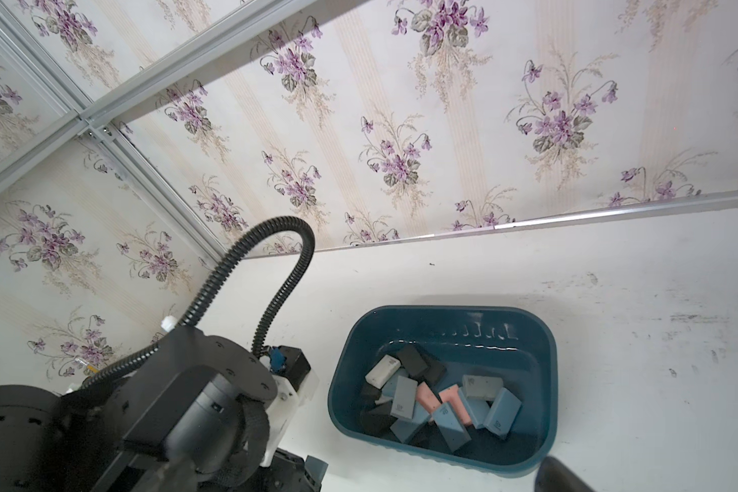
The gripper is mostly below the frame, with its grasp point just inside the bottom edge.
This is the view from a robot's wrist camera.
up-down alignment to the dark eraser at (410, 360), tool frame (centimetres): 19.8 down
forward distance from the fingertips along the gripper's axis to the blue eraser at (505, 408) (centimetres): 20.9
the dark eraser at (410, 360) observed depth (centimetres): 44.7
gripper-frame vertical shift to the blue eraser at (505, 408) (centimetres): 18.9 down
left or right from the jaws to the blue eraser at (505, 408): right
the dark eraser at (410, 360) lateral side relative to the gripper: right
